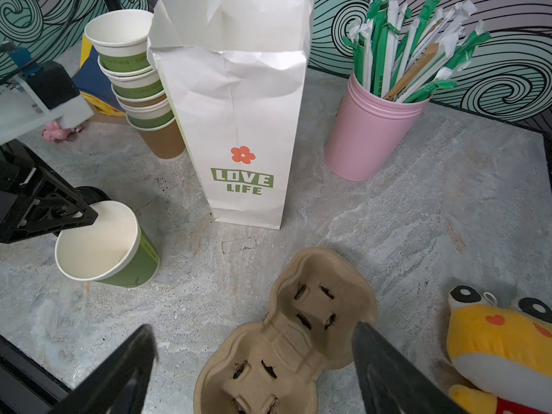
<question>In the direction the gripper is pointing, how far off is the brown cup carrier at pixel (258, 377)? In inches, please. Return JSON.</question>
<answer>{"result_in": 3.5}</answer>
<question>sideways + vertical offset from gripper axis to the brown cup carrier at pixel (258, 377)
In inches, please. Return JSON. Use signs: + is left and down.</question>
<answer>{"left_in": -0.3, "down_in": 7.4}</answer>
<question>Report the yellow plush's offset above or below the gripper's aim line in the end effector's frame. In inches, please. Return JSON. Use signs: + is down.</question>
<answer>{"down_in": 5.7}</answer>
